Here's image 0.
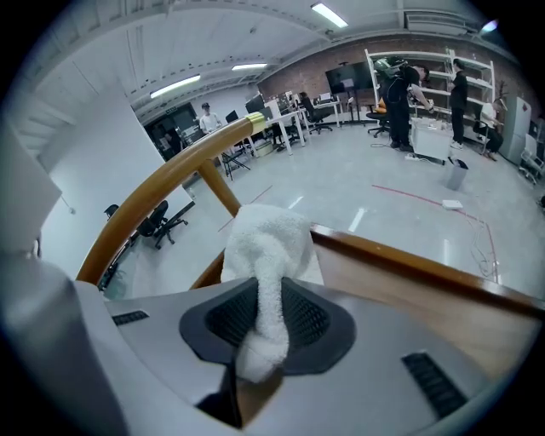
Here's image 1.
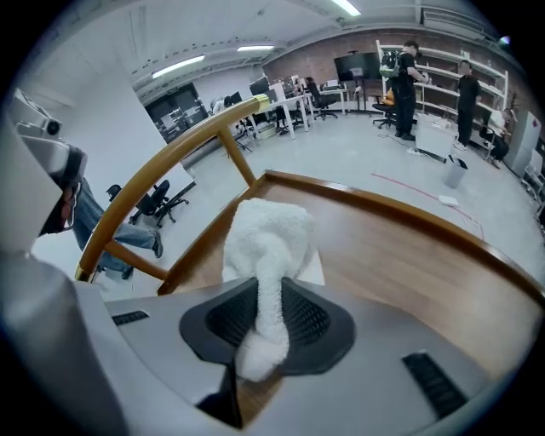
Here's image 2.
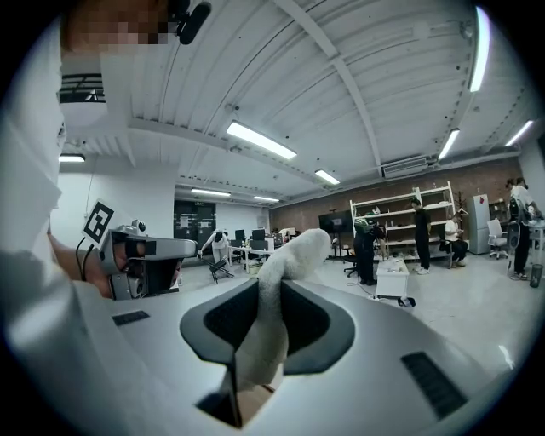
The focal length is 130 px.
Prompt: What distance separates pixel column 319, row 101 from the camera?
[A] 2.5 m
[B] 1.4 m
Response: B

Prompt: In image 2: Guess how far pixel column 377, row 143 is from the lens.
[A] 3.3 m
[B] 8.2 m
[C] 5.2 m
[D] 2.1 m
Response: D

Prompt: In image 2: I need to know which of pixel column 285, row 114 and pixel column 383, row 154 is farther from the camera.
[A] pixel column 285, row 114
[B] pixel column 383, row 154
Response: B

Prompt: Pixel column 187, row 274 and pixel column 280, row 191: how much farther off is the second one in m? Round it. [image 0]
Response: 0.5 m

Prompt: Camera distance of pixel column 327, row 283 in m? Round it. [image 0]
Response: 0.1 m

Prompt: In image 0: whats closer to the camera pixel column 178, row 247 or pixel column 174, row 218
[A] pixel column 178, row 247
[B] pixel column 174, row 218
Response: A

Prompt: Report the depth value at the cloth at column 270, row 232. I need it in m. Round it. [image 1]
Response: 0.1 m

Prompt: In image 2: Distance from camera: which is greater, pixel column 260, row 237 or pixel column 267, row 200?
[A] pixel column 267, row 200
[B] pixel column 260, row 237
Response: A

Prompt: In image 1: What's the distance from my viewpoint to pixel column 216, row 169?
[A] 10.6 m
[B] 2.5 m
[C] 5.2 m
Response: B

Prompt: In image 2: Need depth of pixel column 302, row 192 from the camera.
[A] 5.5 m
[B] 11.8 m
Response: A

